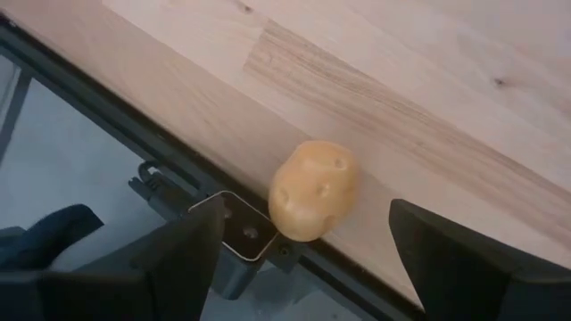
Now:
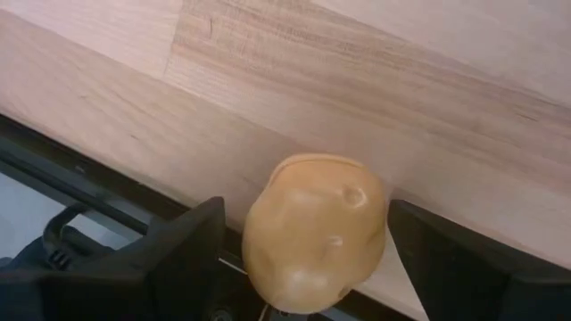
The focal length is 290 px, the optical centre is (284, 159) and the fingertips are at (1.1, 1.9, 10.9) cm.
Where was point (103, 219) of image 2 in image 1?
[170, 173]
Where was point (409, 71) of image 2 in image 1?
[384, 104]
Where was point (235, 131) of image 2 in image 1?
[273, 125]
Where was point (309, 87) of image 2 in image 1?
[325, 105]
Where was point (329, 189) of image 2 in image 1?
[327, 159]
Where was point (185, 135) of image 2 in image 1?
[240, 124]
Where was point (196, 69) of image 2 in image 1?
[256, 83]
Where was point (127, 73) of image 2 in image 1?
[211, 79]
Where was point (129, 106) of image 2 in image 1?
[207, 100]
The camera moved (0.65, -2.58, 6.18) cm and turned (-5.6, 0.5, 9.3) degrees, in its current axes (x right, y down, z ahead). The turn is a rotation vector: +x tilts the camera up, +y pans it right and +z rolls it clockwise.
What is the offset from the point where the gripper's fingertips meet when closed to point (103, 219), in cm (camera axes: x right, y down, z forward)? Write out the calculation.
Same point in image 1: (170, 173)
Lens distortion: small
Corrected for the turn = (170, 173) rotated by (5.6, -0.5, -9.3) degrees = (169, 163)
Shift in x = 169 - 103 = 66 px
Pixels from centre = 169 - 284 = -115 px
Depth = (focal length × move right - pixels from centre × move ahead) / shift = (290 × 0.65 - (-115) × 6.18) / 66 = (188.5 - (-710.7)) / 66 = 899.2 / 66 = 13.6 cm
Right of the camera = (x - centre x) × depth / focal length = (103 - 284) × 13.6 / 290 = -8.5 cm
Down from the camera = (y - centre y) × depth / focal length = (219 - 159) × 13.6 / 290 = 2.8 cm
From the fingertips = (right, down, depth) - fingertips = (-8.5, 2.8, 13.6) - (1.1, 1.9, 10.9) = (-9.6, 0.9, 2.7) cm
If I closed now, would that point be between the fingertips? no
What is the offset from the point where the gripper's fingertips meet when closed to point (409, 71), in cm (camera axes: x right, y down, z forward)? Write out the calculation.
Same point in image 1: (384, 104)
Lens distortion: small
Corrected for the turn = (384, 104) rotated by (5.6, -0.5, -9.3) degrees = (371, 59)
Shift in x = 371 - 409 = -38 px
Pixels from centre = 371 - 284 = 87 px
Depth = (focal length × move right - pixels from centre × move ahead) / shift = (290 × 0.65 - 87 × 6.18) / (-38) = (188.5 - 537.66) / (-38) = -349.16 / (-38) = 9.2 cm
Right of the camera = (x - centre x) × depth / focal length = (409 - 284) × 9.2 / 290 = 4.0 cm
Down from the camera = (y - centre y) × depth / focal length = (71 - 159) × 9.2 / 290 = -2.8 cm
From the fingertips = (right, down, depth) - fingertips = (4.0, -2.8, 9.2) - (1.1, 1.9, 10.9) = (2.9, -4.7, -1.7) cm
If I closed now, would that point be between the fingertips? no
